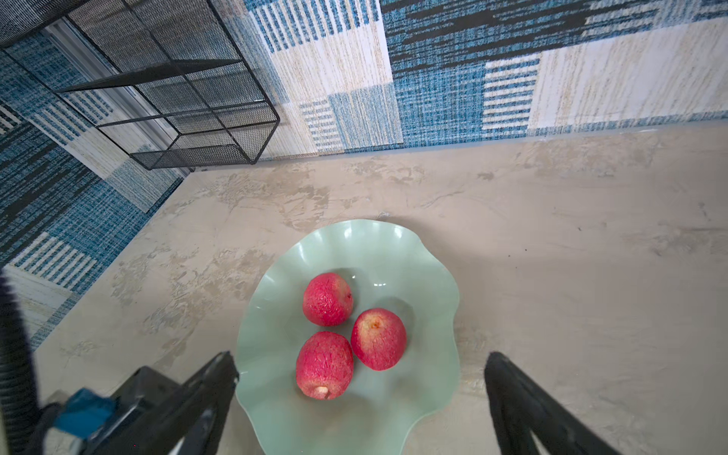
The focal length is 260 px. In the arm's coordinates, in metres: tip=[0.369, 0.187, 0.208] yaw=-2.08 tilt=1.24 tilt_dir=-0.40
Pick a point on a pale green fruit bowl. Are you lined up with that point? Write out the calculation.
Pale green fruit bowl: pixel (355, 232)
Where the gripper would land if it went straight down: (410, 423)
Offset right in the image ≈ -0.044 m
Offset up in the image ≈ 0.186 m
Image right, in the arm's axes = (cos(yaw), sin(yaw)) = (cos(-2.08), sin(-2.08)) = (-0.487, -0.873)
Image up, in the arm's axes = (-sin(yaw), cos(yaw)) = (0.873, -0.487)
Move = offset right × image right + offset up × image up = -0.044 × (-0.487, -0.873) + 0.186 × (0.873, -0.487) = (0.184, -0.052) m
New position = tip + move = (0.369, 0.187) + (0.184, -0.052) = (0.553, 0.135) m
Length of the move = √(0.184² + (-0.052)²) = 0.191 m
Lined up (within 0.02 m)? 0.191 ≥ 0.02, so no
